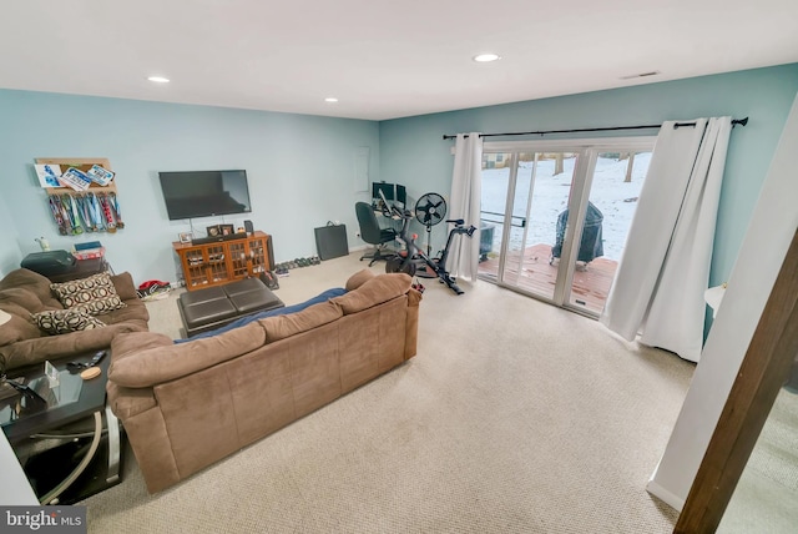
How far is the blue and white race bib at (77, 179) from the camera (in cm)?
320.5
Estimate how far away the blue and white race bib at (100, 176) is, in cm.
332.1
